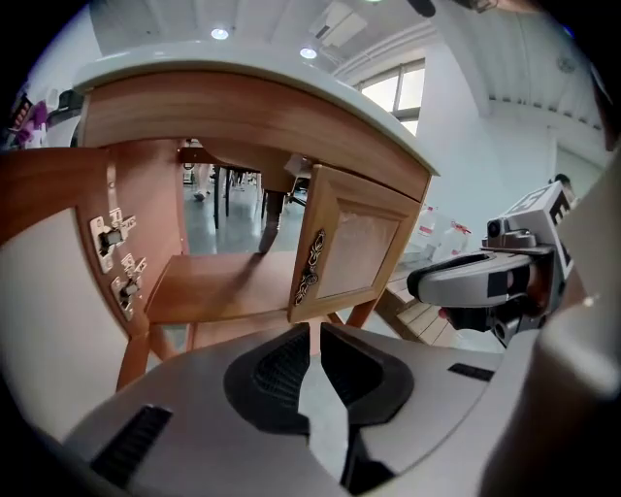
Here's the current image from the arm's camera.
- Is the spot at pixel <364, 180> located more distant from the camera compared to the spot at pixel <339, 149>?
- Yes
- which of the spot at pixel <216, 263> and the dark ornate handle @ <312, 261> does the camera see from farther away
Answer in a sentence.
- The spot at pixel <216, 263> is the more distant one.
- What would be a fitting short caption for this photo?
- Gripper facing an open wooden cabinet
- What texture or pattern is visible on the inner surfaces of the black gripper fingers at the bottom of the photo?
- Fine ridges
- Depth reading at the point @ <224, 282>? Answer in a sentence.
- Its depth is about 296 millimetres.
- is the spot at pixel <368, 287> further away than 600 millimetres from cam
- No
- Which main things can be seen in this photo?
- A wooden cabinet with open doors and metal hinges, a drain pipe, gripper jaws, another gripper-like device, plastic bottles, a window and ceiling lights.
